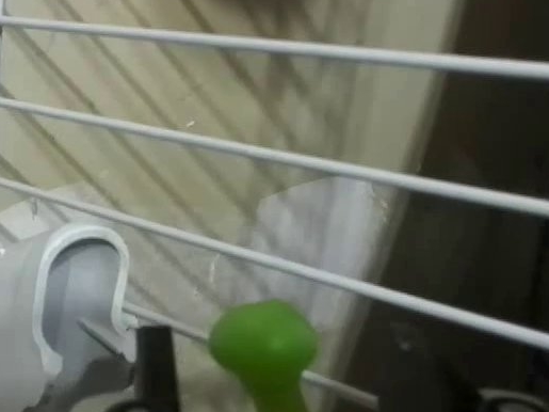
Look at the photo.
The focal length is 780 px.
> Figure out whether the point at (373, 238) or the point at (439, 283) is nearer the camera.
point at (373, 238)
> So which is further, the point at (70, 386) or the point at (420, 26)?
point at (420, 26)
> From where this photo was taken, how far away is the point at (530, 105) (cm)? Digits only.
91.5
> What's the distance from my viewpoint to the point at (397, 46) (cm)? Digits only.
60.2
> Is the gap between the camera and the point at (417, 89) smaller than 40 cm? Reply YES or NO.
NO
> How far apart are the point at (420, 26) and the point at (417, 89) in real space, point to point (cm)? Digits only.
4.9
